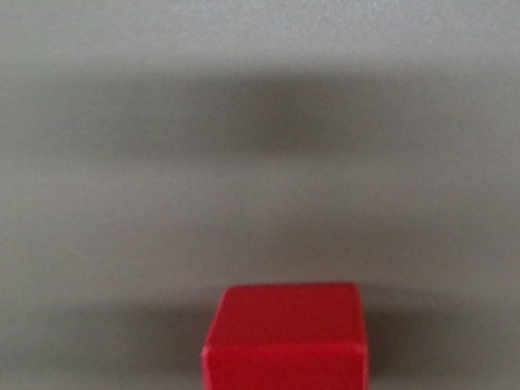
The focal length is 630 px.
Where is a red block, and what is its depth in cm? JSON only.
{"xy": [287, 343], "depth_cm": 18.8}
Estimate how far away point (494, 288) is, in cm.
23.0
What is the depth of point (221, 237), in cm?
22.6
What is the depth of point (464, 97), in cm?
21.2
